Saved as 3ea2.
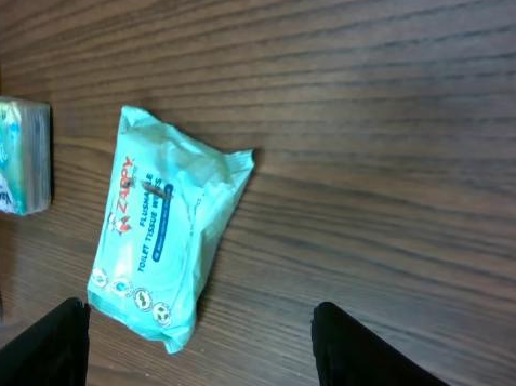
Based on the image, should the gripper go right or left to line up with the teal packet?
left
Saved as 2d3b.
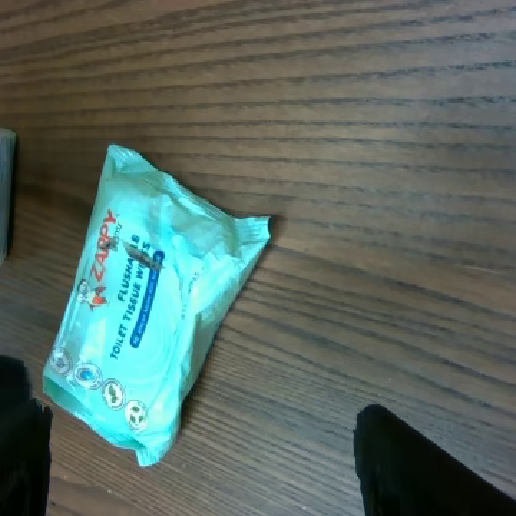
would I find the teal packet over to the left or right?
left
